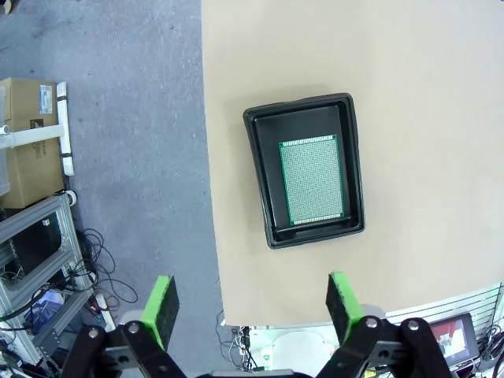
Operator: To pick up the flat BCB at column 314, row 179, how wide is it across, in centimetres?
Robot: ~8.0 centimetres
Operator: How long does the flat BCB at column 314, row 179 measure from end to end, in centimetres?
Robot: ~11.9 centimetres
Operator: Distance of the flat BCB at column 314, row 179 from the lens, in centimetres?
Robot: ~38.6 centimetres
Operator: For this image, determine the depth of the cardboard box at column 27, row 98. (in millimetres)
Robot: ~968 millimetres
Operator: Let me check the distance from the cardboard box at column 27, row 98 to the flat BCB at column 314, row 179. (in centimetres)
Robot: ~134.0 centimetres
